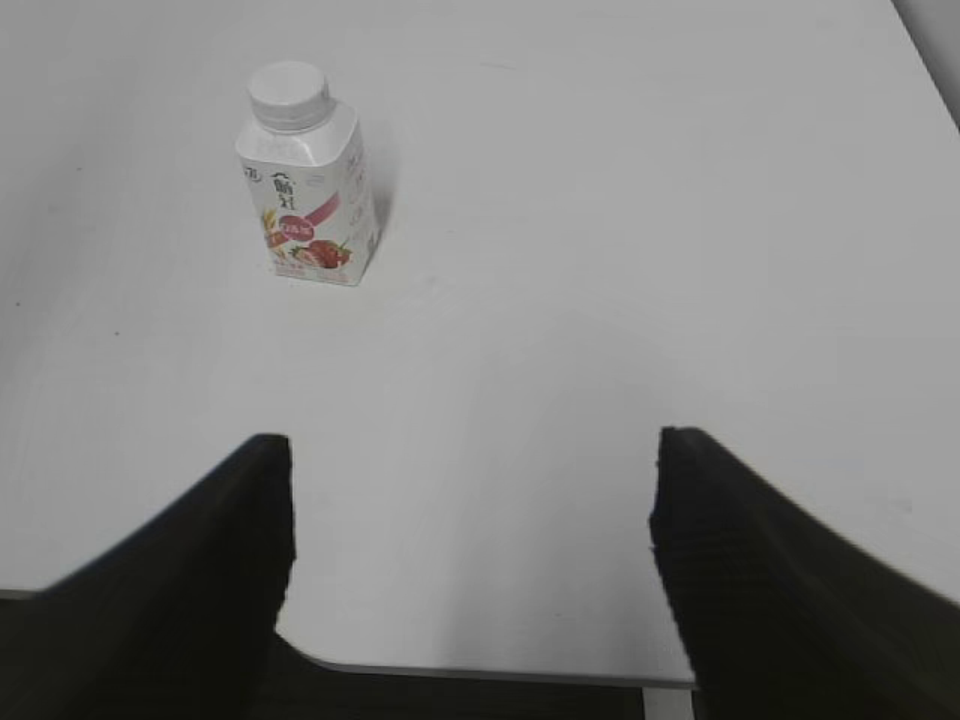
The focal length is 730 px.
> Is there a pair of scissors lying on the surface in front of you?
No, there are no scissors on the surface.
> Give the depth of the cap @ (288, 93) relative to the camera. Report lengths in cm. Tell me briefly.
Maybe 36.0 cm.
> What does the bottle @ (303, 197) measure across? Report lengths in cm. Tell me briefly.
6.4 cm
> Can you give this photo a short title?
Strawberry drink carton on a white table
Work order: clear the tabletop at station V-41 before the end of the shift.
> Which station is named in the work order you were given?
The work order names station V-41.
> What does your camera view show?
A white-capped drink carton with strawberries printed on it stands on a mostly empty white table, with two dark gripper fingers reaching in from the bottom.
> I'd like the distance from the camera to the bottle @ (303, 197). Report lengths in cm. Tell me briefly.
About 38.5 cm from the camera.
